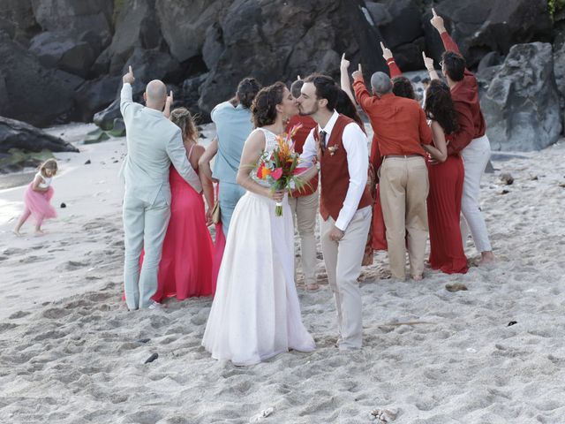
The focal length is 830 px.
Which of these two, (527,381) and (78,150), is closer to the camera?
(527,381)

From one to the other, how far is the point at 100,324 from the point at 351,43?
15.4 m

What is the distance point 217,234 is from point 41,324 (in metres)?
1.50

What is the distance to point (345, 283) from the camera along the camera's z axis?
5.00 metres

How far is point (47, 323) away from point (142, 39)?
22.4 metres

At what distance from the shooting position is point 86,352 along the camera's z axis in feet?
18.4

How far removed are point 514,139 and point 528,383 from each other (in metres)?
9.72

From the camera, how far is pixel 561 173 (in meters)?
10.8

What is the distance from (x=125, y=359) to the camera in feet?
17.8

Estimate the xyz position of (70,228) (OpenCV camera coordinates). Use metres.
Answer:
(-2.64, 0.20, 10.30)

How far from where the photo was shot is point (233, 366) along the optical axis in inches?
200

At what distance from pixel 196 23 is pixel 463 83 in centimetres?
1935

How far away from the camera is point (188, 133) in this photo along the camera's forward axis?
671cm

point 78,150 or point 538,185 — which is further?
point 78,150

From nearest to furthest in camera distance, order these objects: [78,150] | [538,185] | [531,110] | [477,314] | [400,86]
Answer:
[477,314]
[400,86]
[538,185]
[531,110]
[78,150]

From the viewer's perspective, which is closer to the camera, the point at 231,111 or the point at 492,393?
the point at 492,393

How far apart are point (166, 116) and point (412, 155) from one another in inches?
77.9

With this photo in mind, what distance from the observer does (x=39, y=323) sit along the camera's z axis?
20.6ft

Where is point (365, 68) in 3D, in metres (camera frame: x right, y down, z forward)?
(2.00, -3.48, 20.08)

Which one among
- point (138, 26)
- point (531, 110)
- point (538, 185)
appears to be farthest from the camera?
point (138, 26)

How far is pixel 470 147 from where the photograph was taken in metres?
7.07

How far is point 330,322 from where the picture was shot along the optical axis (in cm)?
596

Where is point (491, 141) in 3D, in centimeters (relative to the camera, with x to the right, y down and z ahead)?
(343, -115, 1361)
